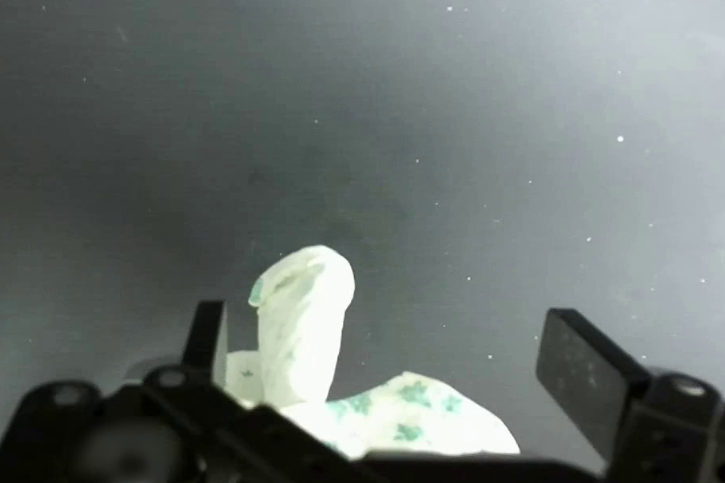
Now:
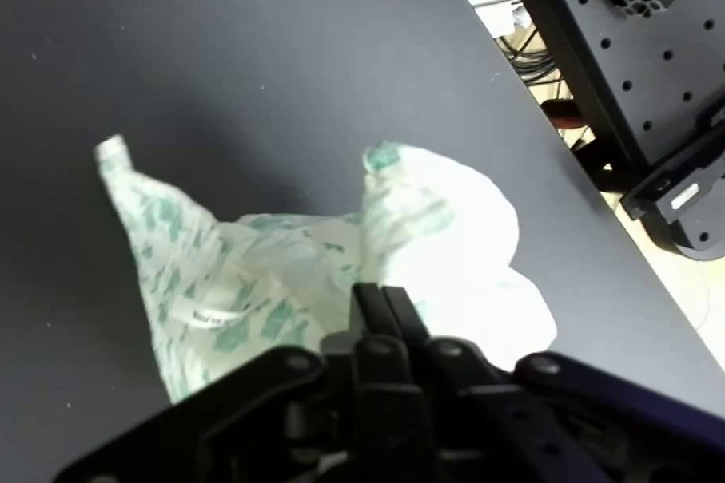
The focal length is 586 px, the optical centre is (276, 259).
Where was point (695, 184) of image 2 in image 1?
out of view
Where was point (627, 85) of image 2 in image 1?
out of view
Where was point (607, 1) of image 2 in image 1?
out of view
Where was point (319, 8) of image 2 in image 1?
out of view
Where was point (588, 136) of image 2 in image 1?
out of view
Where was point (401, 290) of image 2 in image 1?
moved
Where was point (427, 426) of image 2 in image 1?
on the gripper
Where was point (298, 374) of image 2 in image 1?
on the gripper
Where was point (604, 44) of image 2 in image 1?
out of view
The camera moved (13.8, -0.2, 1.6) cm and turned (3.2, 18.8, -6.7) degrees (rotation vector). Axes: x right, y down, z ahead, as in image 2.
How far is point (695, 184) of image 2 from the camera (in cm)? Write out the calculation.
In image 1: out of view, so can't triangulate
Depth ~ 36.9 cm
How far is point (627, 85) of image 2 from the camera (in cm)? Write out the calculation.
In image 1: out of view, so can't triangulate
Depth ~ 37.1 cm
